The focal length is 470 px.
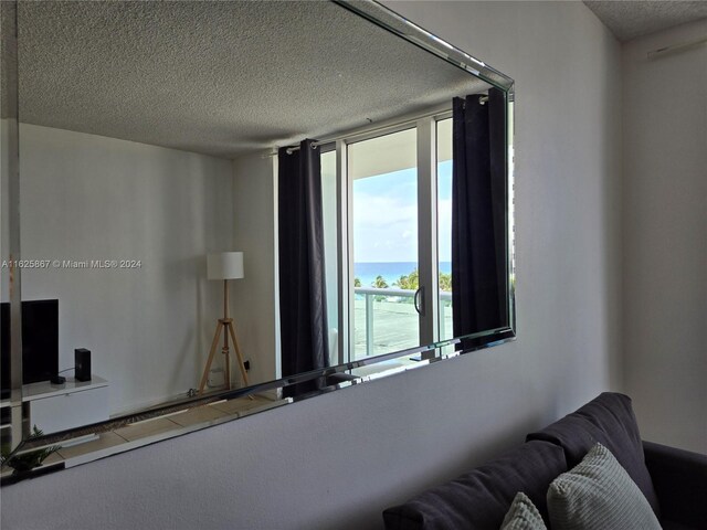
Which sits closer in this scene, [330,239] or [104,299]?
[104,299]

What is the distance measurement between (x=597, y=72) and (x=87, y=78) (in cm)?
249

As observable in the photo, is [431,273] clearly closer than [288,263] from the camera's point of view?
No

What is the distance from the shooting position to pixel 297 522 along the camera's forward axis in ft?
3.36

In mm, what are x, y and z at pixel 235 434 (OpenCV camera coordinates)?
(-230, 332, 912)

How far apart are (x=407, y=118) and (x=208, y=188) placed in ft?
2.36

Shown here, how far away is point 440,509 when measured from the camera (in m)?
1.03

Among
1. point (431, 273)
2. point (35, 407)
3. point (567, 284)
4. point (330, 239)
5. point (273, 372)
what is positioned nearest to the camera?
point (35, 407)

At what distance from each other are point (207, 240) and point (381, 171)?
612 mm

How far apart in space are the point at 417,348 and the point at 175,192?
817 millimetres

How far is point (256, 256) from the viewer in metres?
0.96

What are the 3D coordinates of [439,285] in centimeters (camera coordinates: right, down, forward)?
(28, 7, 151)

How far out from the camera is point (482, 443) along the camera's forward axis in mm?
1596

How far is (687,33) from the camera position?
2.50 m

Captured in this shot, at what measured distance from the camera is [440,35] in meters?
1.43

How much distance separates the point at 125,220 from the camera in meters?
0.75

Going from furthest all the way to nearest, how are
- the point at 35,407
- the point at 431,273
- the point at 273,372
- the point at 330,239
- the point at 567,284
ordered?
1. the point at 567,284
2. the point at 431,273
3. the point at 330,239
4. the point at 273,372
5. the point at 35,407

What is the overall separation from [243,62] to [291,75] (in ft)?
0.43

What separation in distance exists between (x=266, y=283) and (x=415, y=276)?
59cm

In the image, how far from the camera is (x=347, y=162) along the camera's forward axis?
1208 millimetres

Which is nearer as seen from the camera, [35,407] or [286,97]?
[35,407]

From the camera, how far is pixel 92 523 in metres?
0.72

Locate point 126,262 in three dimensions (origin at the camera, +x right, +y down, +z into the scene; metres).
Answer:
(-0.37, 0.00, 0.76)
